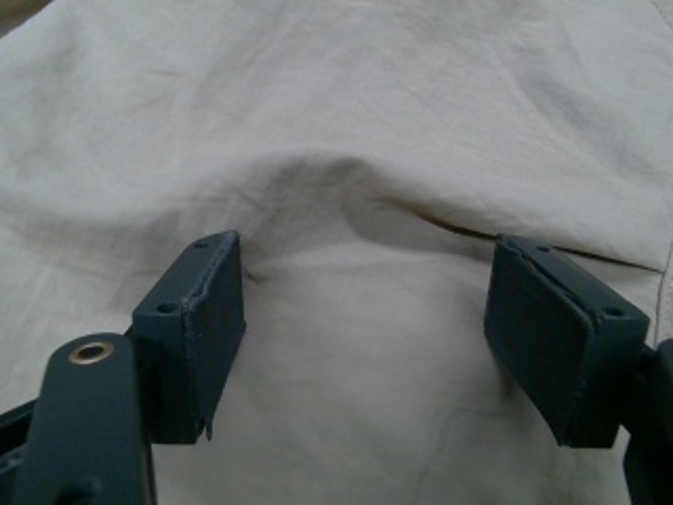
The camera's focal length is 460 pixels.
Prompt: is pixel <299, 411> nearer to camera compared to pixel <516, 28>
Response: yes

Prompt: How far away does the spot at pixel <594, 255> sit from the point where this was shot? Report lengths in inches. A rough figure will do.
Response: The range from the camera to the spot at pixel <594, 255> is 4 inches.

Prompt: When you look at this picture and think about how far things are from the camera, which would you say is nearer, pixel <135, 224> or pixel <644, 62>?
Response: Of pixel <135, 224> and pixel <644, 62>, the camera is closer to pixel <135, 224>.

Prompt: Determine the distance from pixel <299, 411> to the spot at pixel <594, 255>. Report lengths in inches. A rough figure will do.
Response: The 3D distance between pixel <299, 411> and the spot at pixel <594, 255> comes to 3 inches.

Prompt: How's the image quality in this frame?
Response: The image is a bit soft and grainy, with dim, muted lighting.

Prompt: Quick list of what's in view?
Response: Two dark gripper fingers, wrinkled light-coloured fabric

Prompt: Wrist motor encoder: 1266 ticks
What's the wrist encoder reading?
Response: The wrist motor encoder reads 1266 ticks.

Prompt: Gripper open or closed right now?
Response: The gripper is open, with a wide gap between its jaws.

